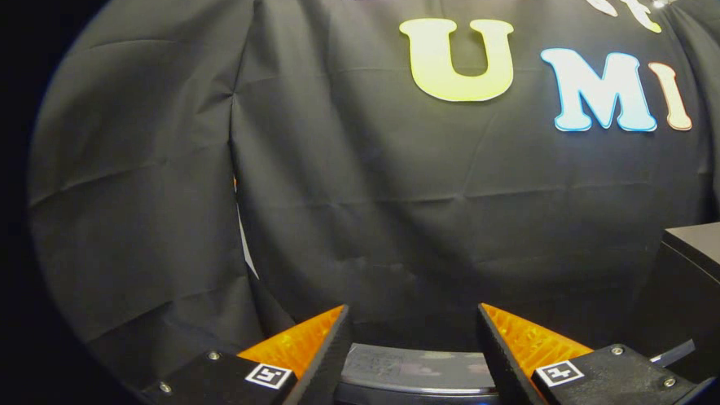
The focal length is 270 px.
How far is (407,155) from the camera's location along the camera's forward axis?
0.645 m

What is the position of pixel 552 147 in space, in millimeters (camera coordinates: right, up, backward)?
(499, 170, -556)

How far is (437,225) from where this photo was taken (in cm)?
65.5

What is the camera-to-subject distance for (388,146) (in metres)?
0.651

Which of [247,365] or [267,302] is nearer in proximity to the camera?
[247,365]

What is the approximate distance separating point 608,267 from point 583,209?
253 mm

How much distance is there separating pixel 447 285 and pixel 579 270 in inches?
16.22

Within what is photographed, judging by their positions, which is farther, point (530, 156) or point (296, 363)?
point (530, 156)

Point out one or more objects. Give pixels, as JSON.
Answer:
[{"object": "raised lid", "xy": [414, 372]}]

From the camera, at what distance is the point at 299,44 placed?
2.049 ft

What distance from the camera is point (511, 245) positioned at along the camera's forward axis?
61.8 cm

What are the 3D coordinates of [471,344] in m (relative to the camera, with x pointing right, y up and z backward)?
(0.325, -0.526, -0.683)

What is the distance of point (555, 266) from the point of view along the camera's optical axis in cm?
58.6

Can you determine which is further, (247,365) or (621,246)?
(621,246)

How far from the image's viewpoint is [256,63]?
62.3 centimetres

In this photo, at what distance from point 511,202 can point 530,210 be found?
0.063 meters

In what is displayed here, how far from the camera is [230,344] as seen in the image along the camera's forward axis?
1.741 feet

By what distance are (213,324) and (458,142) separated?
2.672ft
